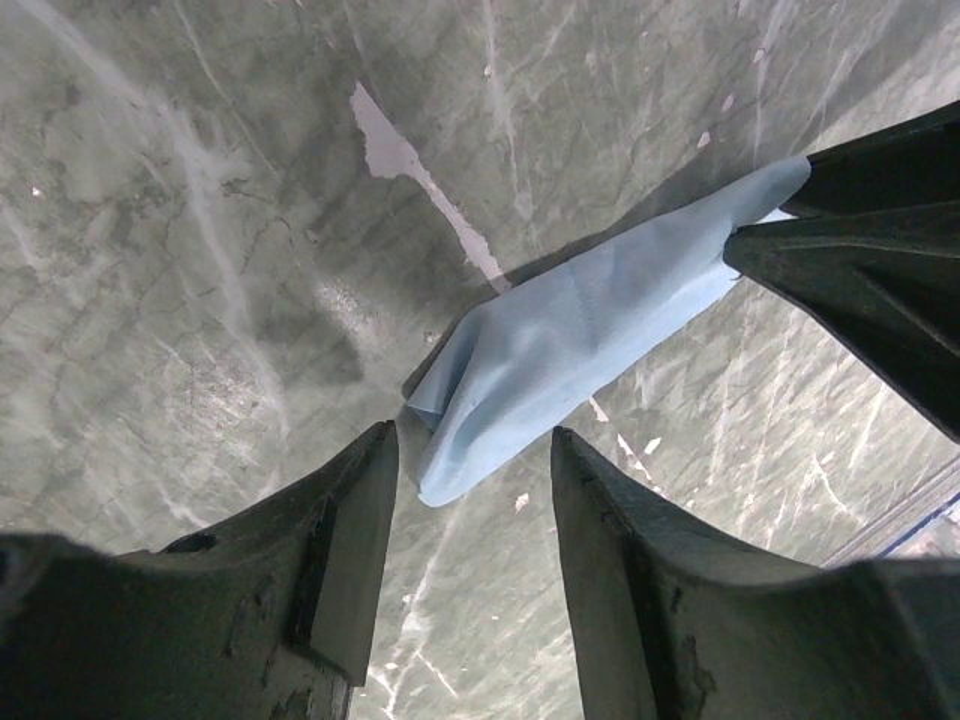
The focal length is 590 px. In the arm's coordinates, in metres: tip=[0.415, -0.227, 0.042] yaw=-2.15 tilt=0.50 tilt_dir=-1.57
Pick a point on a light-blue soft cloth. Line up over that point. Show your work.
Light-blue soft cloth: at (537, 348)
Going straight down, the gripper lands at: (454, 394)
Error right in the image ≈ 0.023 m
Error up in the image ≈ 0.013 m
Image right, in the arm's axes = (cos(yaw), sin(yaw)) = (cos(-2.15), sin(-2.15)) = (-0.547, -0.837)
Image up, in the arm's axes = (-sin(yaw), cos(yaw)) = (0.837, -0.547)
Move = error right * image right + error up * image up = 0.023 * (-0.547, -0.837) + 0.013 * (0.837, -0.547) = (-0.002, -0.026) m
Target = tip + move = (0.415, -0.227) + (-0.002, -0.026) = (0.413, -0.253) m
Distance to move = sqrt((-0.002)^2 + (-0.026)^2) = 0.026 m
Already lined up (within 0.02 m)? 0.026 >= 0.02, so no
